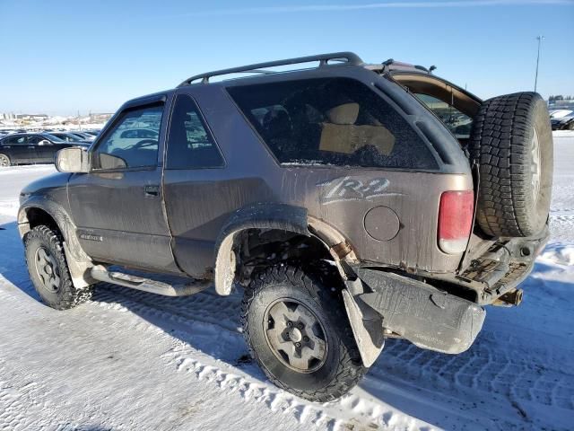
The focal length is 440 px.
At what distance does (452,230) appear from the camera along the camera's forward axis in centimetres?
224

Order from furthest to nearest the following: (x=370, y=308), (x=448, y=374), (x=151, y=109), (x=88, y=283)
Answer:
(x=88, y=283), (x=151, y=109), (x=448, y=374), (x=370, y=308)

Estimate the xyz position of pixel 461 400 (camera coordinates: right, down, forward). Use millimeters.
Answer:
(1077, 1137, 2717)

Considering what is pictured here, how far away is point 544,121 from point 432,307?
1420 millimetres

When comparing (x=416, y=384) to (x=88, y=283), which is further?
(x=88, y=283)

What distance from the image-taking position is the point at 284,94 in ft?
9.23

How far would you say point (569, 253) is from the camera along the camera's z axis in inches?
187

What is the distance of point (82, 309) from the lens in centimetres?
445

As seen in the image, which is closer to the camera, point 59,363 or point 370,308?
point 370,308

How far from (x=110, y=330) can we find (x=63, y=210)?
49.3 inches

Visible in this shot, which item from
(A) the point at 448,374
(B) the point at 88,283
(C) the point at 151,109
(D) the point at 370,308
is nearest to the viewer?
(D) the point at 370,308

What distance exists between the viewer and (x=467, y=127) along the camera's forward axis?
142 inches

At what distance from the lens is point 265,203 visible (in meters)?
2.75

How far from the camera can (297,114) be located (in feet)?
8.98

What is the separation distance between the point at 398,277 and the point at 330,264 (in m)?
0.54

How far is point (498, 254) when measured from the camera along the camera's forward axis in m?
2.75

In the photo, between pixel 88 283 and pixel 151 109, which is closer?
pixel 151 109

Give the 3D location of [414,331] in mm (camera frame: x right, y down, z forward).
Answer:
(688, 625, 2369)

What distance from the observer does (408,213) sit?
2.29m

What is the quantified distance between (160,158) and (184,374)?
1603mm

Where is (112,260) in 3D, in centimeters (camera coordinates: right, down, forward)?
(-160, 41, 403)

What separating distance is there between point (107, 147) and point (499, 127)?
314 centimetres

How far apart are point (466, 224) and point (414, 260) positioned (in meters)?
0.32
